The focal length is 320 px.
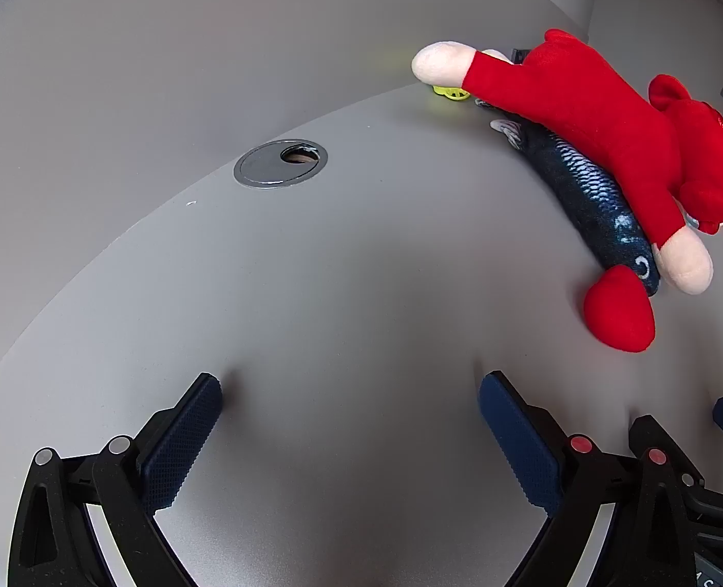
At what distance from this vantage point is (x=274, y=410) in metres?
0.107

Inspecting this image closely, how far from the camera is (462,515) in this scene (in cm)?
8.4

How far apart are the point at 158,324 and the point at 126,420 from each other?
48 mm

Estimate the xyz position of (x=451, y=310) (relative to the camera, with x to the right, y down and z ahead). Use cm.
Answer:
(3.9, 0.7, 13.3)

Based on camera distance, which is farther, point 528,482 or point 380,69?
point 380,69

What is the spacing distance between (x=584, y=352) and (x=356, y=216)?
5.34 inches

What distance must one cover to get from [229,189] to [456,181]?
146 millimetres

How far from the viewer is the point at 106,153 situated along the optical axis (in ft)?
0.409

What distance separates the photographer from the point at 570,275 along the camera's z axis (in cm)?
14.7

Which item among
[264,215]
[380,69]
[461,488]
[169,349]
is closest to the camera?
[461,488]

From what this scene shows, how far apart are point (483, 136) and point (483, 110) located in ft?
0.242

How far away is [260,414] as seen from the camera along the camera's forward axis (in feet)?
0.345

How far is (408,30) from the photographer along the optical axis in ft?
0.809

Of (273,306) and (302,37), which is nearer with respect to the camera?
(273,306)

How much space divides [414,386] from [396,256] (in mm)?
64

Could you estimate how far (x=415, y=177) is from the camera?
19.0 cm

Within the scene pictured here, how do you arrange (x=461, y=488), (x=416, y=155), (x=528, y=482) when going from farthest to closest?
(x=416, y=155)
(x=461, y=488)
(x=528, y=482)

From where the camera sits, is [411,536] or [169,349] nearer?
[411,536]

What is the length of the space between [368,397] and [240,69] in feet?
0.698

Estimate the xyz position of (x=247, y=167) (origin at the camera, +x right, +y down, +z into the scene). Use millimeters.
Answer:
(-77, -87, 195)

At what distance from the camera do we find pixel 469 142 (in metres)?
0.226

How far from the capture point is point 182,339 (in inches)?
4.78

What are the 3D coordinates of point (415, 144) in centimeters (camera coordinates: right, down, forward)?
(4.1, -11.1, 21.6)
